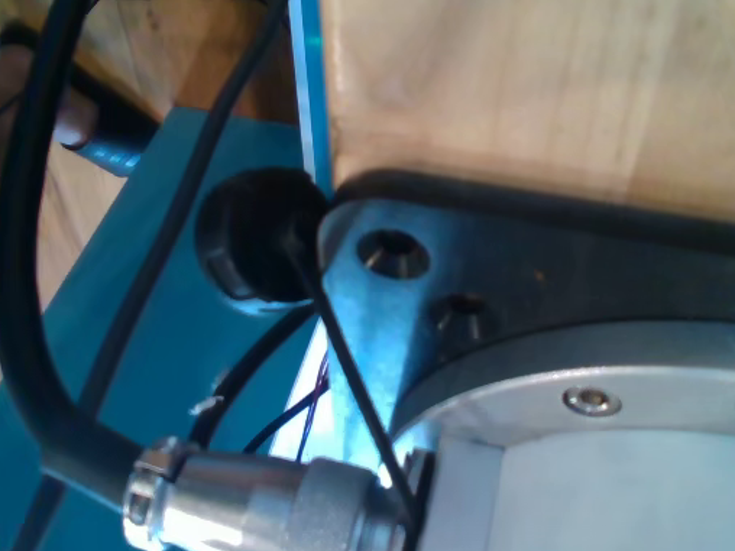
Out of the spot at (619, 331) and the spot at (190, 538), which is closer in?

The spot at (619, 331)

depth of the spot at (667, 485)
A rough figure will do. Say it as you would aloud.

One hundred twenty-seven millimetres

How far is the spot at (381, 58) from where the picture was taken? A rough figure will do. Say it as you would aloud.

One hundred seventeen millimetres

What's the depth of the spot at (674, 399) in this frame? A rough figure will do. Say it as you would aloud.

One hundred thirty-two millimetres

